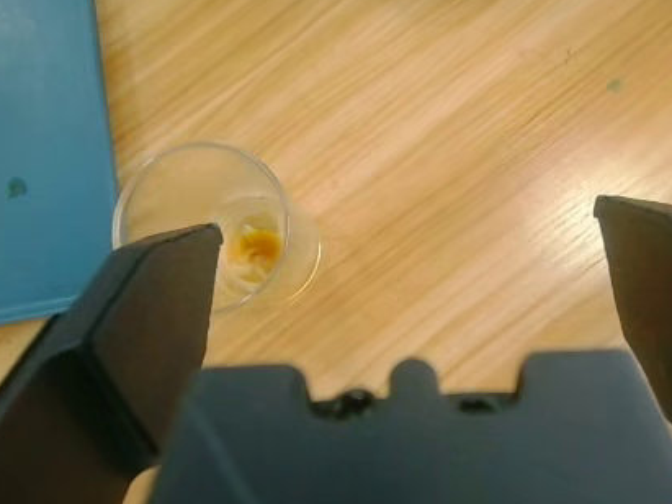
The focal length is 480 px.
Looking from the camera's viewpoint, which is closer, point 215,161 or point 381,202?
point 215,161

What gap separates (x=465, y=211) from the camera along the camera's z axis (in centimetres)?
27.2

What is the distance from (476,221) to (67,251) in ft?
0.776

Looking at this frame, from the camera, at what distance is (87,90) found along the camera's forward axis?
313 mm

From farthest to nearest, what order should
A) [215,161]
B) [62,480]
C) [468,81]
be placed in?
[468,81]
[215,161]
[62,480]

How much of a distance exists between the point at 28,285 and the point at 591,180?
330 mm

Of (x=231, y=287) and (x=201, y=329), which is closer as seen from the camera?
(x=201, y=329)

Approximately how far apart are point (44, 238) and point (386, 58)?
22.5cm

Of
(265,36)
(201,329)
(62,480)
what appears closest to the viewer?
(62,480)

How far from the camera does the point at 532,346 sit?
25.9 centimetres

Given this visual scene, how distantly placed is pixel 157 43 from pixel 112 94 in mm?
41

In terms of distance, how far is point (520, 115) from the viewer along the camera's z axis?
272 millimetres

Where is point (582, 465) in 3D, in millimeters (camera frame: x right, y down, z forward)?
(24, 21, 44)

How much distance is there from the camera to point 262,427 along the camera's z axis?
5.3cm

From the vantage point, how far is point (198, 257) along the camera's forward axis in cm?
11.6

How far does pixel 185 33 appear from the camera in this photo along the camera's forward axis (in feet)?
1.012

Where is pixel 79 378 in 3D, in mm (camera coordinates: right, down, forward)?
(-39, 20, 81)

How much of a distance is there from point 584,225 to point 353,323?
5.64 inches

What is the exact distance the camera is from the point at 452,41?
0.282 meters

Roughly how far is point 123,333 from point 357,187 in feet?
0.683

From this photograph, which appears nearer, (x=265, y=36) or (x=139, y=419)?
(x=139, y=419)

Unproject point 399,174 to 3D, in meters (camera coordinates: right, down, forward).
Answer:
(0.037, -0.045, 0.280)

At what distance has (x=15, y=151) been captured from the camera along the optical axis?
317mm
